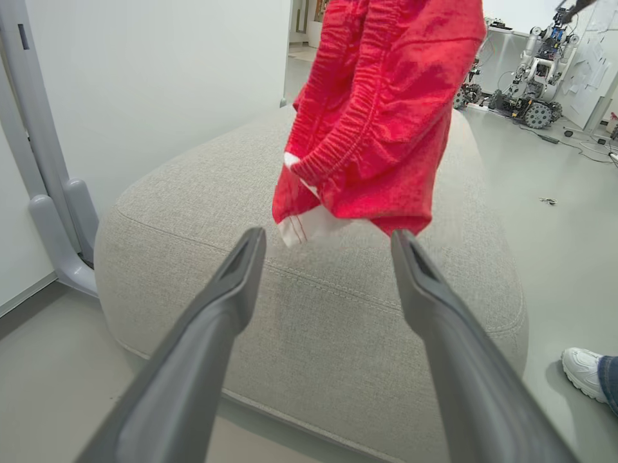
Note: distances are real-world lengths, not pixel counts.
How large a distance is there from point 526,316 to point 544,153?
2479mm

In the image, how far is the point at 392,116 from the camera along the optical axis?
19.8cm

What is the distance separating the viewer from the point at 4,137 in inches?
19.12

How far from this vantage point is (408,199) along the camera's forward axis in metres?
0.22

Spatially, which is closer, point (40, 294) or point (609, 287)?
point (40, 294)

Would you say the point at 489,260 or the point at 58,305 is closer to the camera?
the point at 489,260

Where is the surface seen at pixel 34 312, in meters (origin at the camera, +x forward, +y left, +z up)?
(0.617, 0.554, -0.163)

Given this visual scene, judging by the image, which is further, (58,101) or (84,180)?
(84,180)

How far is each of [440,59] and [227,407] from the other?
0.56 meters

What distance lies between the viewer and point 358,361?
0.33 m

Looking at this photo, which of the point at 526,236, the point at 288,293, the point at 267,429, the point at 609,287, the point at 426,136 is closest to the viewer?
the point at 426,136

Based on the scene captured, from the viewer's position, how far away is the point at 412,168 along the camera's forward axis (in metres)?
0.22

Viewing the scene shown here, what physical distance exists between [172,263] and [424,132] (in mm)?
306

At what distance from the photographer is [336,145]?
0.657 ft

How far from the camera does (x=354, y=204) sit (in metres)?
0.21

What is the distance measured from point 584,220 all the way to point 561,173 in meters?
0.69

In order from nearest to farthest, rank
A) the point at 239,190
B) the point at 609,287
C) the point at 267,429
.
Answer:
the point at 239,190 < the point at 267,429 < the point at 609,287

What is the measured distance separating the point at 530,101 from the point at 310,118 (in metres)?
3.67

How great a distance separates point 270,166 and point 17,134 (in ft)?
1.37

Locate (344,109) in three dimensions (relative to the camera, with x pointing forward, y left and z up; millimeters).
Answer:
(214, -24, 83)

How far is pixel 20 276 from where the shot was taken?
0.56 metres

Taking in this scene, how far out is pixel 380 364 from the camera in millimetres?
319

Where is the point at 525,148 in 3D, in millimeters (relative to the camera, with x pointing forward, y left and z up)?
(2221, -1587, 610)
